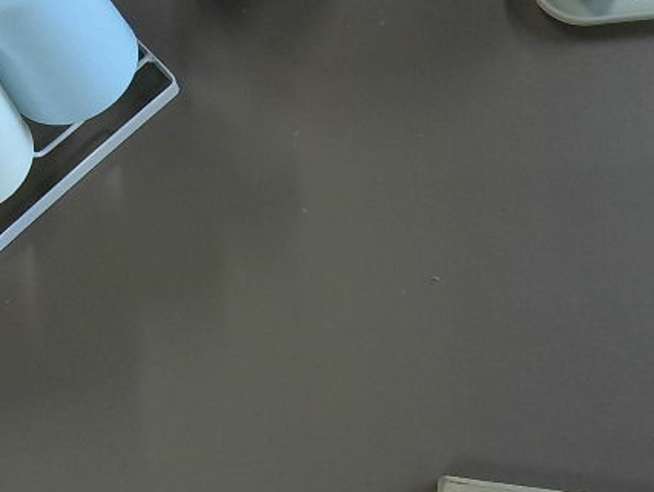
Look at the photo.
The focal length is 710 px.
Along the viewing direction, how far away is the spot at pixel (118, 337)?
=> 16.8 inches
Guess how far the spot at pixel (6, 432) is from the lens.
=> 16.3 inches
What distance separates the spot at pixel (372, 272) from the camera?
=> 17.3 inches
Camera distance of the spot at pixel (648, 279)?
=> 17.5 inches
